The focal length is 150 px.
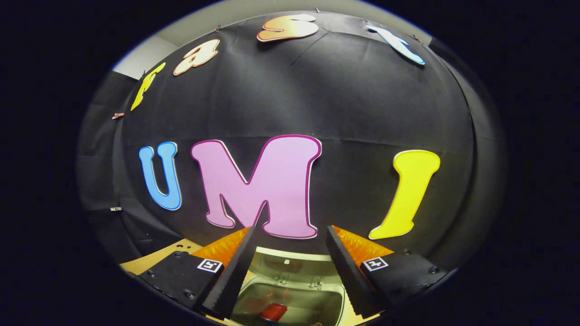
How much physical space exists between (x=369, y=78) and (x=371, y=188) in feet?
0.985

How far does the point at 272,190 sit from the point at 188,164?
276 mm

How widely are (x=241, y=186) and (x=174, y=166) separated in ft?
0.864

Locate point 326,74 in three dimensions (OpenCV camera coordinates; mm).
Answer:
(81, -242, 264)

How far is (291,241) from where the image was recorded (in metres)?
0.367

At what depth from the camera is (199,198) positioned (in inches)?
15.10

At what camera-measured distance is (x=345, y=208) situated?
314 millimetres

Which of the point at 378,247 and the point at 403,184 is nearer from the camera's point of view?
the point at 378,247

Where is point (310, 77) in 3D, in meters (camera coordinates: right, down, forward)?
(0.045, -0.236, 0.273)

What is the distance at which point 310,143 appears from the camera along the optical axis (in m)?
0.292

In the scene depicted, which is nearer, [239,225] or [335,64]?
[335,64]

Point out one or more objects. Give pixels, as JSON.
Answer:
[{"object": "red pop can", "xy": [272, 311]}]

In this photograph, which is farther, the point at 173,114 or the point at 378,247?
the point at 173,114

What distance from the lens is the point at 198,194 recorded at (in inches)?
14.94

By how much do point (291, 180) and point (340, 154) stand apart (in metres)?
0.125

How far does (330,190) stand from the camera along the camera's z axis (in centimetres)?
31.0

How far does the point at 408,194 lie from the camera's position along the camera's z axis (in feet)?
0.884

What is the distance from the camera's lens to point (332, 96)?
27.1cm
